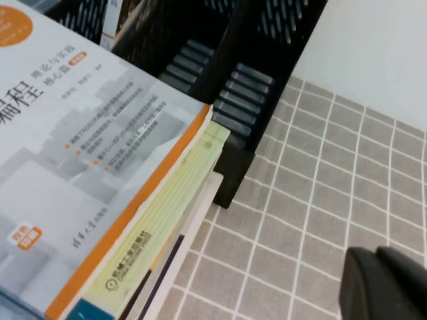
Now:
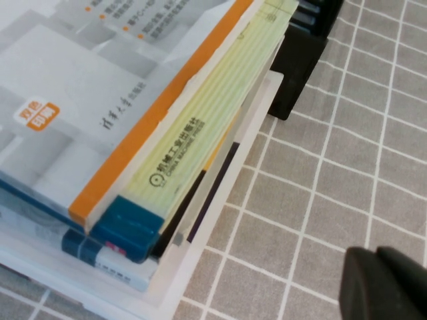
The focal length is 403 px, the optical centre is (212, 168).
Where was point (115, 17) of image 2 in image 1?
[88, 152]
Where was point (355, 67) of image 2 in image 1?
[287, 161]
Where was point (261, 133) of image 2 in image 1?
[206, 220]
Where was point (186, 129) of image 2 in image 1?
[137, 241]
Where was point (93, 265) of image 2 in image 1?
out of view
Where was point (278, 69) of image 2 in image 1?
[219, 170]
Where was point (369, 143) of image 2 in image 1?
[294, 229]
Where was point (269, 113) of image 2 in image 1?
[214, 202]
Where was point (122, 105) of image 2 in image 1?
[88, 227]
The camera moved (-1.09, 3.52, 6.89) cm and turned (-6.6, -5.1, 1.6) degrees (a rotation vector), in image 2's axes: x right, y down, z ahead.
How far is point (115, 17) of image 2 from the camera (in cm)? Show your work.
Match in image 1: (88, 152)
Lens distortion: small
Corrected for the turn = (88, 152) rotated by (6.6, 5.1, -1.6) degrees = (124, 109)
Parallax in y = 109 - 17 = 92 px
Pixels from centre = 109 - 168 = -59 px
Depth = (focal length * move down - pixels from centre * move ahead) / parallax = (403 * 3.52 - (-59) * 6.89) / 92 = (1418.56 - (-406.51)) / 92 = 1825.07 / 92 = 19.8 cm
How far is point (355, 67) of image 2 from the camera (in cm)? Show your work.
Match in image 1: (287, 161)
Lens distortion: small
Corrected for the turn = (287, 161) rotated by (6.6, 5.1, -1.6) degrees = (325, 111)
Parallax in y = 111 - 67 = 44 px
Pixels from centre = 111 - 168 = -57 px
Depth = (focal length * move down - pixels from centre * move ahead) / parallax = (403 * 3.52 - (-57) * 6.89) / 44 = (1418.56 - (-392.73)) / 44 = 1811.29 / 44 = 41.2 cm
